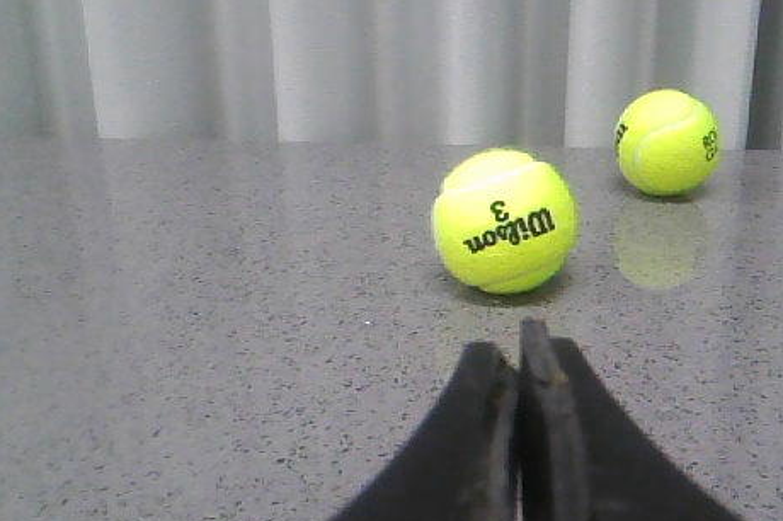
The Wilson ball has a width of 6.6 cm.
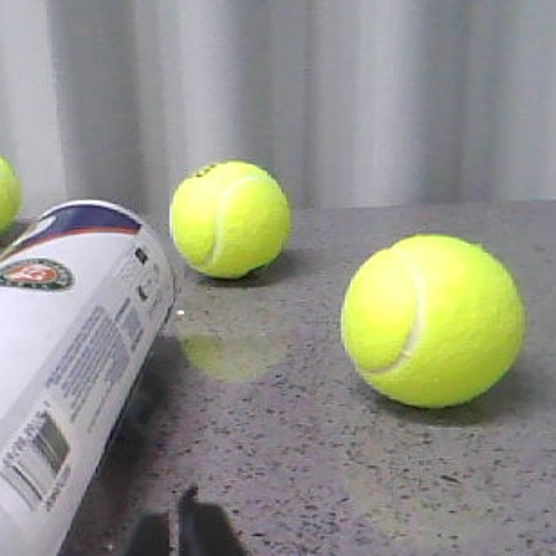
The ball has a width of 6.7 cm.
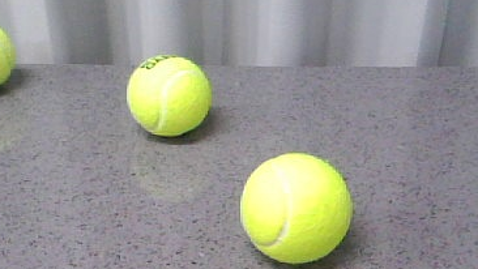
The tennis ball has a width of 6.7 cm.
